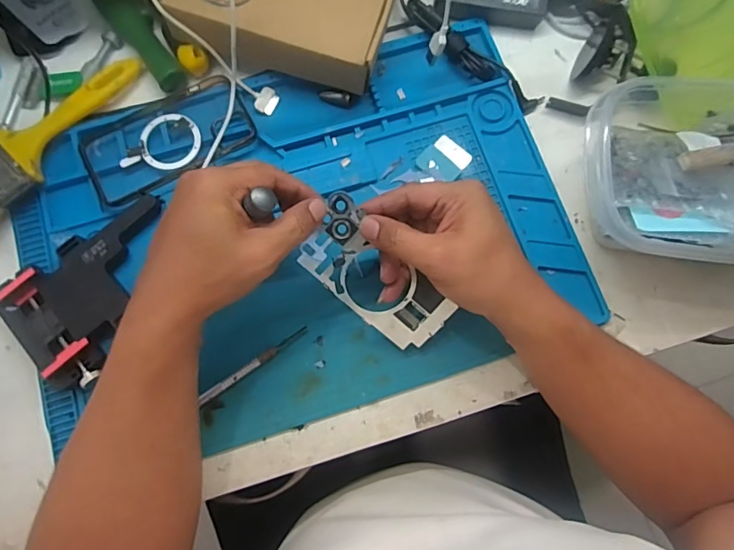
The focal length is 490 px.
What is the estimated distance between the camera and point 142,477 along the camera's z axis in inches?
12.70

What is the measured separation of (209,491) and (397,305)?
0.711ft

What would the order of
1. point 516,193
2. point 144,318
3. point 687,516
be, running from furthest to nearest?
1. point 516,193
2. point 687,516
3. point 144,318

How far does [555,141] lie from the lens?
0.468 metres

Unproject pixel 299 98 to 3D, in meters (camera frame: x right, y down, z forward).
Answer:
(-0.066, -0.173, 0.477)

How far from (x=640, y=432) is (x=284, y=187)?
31.0 centimetres

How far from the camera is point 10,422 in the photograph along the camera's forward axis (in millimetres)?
419

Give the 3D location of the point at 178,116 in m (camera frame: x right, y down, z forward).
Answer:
(-0.175, -0.148, 0.456)

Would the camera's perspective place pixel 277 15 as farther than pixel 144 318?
Yes

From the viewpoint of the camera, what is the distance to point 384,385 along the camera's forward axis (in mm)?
418

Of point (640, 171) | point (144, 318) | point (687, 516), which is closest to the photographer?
point (144, 318)

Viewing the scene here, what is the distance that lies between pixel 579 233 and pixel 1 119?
21.56 inches

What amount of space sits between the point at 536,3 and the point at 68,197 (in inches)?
18.73

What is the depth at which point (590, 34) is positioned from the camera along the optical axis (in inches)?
19.04

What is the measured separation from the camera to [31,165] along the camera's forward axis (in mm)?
428

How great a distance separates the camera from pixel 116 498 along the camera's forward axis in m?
0.315

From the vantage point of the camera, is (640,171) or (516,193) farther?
(516,193)

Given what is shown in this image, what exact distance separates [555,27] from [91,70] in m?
0.459

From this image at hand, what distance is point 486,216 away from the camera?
1.112ft

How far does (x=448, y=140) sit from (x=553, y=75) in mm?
131

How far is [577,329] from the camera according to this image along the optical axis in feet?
1.137

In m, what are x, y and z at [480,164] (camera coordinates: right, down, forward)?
(0.107, -0.104, 0.458)
